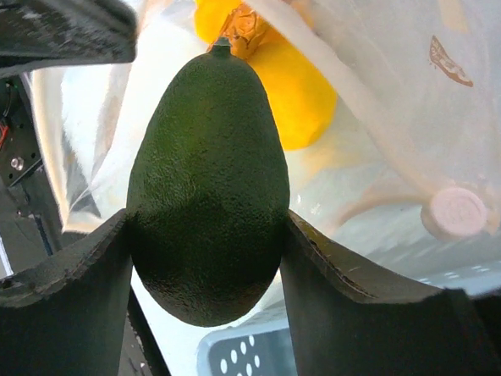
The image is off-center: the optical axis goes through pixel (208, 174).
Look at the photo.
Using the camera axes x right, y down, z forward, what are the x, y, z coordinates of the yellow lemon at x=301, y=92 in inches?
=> [2.1, -1.9, 8.4]
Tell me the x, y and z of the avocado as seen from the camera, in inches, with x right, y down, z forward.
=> [0.0, 0.2, 4.3]
